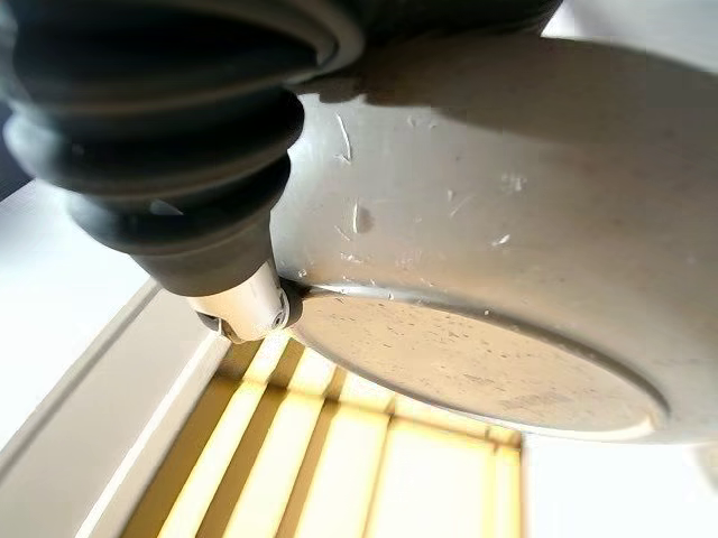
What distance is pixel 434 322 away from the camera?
0.10 m

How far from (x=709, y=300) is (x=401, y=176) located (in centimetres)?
6.7

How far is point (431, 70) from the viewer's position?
0.06 metres

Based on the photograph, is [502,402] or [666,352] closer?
[666,352]

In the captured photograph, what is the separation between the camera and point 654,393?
0.09m

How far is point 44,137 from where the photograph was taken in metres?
0.05

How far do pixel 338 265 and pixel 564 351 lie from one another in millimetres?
65

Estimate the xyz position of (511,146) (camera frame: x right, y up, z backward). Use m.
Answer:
(0.032, 0.026, -0.067)

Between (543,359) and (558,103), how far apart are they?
0.07m

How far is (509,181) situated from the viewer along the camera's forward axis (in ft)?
0.23

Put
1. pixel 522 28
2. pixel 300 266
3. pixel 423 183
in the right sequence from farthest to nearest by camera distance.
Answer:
pixel 300 266 → pixel 423 183 → pixel 522 28

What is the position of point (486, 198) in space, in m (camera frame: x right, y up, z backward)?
(0.030, 0.018, -0.074)

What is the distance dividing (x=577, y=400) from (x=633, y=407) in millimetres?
17

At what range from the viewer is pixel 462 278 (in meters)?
0.09

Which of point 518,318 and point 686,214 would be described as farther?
point 518,318

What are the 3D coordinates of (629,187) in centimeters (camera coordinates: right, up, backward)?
(5.1, 1.8, -6.3)

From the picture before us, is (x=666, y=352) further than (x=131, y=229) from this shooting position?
Yes

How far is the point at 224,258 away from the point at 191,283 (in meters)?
0.01

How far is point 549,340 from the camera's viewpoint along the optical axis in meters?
0.09

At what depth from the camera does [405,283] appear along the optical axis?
97 mm

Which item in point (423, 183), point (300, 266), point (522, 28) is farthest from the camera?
point (300, 266)

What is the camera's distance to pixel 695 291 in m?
0.07
